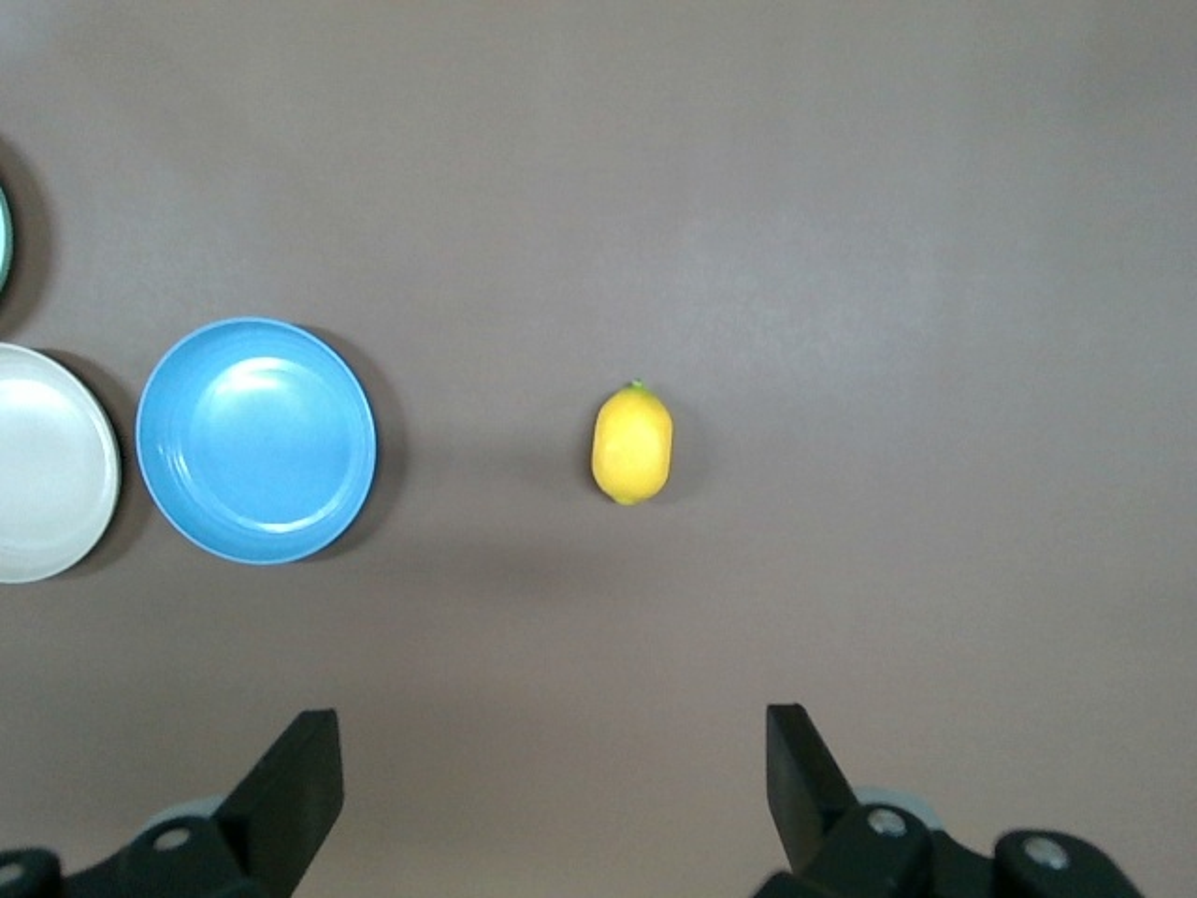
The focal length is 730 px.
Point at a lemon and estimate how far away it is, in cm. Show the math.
Pixel: (633, 425)
Edge pixels: (628, 504), (636, 381)
Span in pixels = √((636 − 628)² + (504 − 381)²) = 123 px
Physical span ≈ 9.2 cm
Distance = focal length × physical span / span in pixels = 730 × 9.2 / 123 = 54.6 cm
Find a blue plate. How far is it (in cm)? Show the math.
Pixel: (255, 421)
Edge pixels: (256, 318), (256, 564)
Span in pixels = 564 − 318 = 246 px
Physical span ≈ 19.6 cm
Distance = focal length × physical span / span in pixels = 730 × 19.6 / 246 = 58.2 cm
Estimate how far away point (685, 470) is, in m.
0.578
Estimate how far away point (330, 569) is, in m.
0.604
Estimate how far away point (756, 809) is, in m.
0.601
